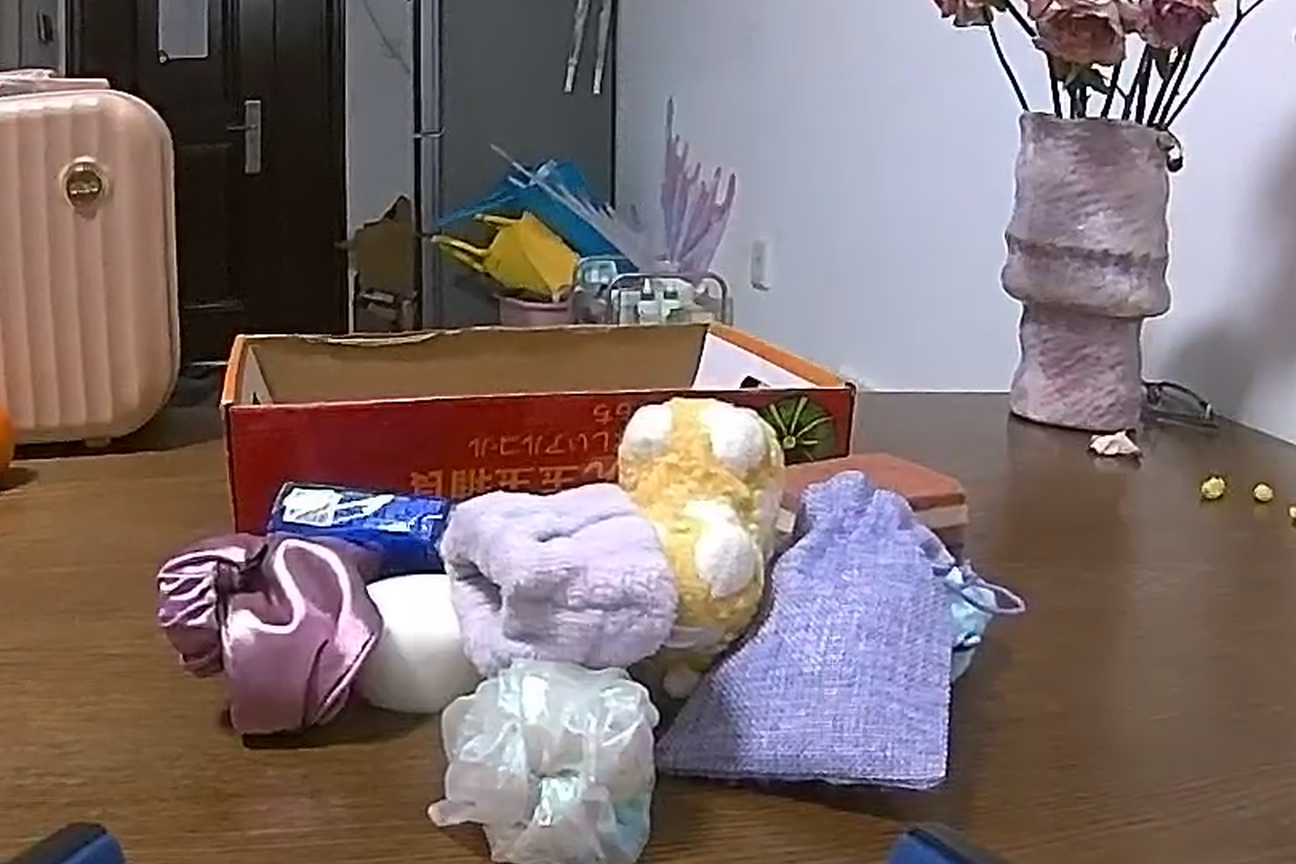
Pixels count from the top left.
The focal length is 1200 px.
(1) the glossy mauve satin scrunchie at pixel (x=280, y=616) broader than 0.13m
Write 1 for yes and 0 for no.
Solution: 0
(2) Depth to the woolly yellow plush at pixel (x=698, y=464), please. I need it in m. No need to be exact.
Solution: Maybe 0.41m.
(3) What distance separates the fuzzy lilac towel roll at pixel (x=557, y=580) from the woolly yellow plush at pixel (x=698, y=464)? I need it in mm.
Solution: Approximately 98mm.
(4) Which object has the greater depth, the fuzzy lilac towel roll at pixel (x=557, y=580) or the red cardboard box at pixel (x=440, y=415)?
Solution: The red cardboard box is further.
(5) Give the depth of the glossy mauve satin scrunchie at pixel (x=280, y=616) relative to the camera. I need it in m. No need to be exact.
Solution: About 0.39m from the camera.
